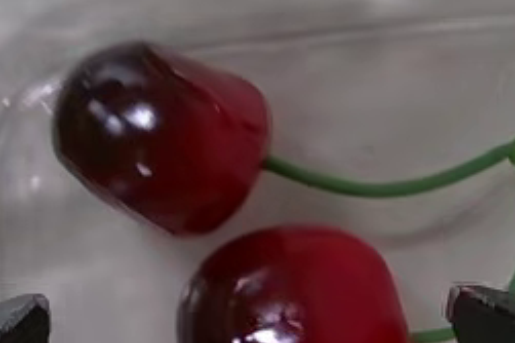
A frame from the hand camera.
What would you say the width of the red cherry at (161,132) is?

Around 3.1 cm

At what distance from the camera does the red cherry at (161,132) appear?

Around 11.1 cm

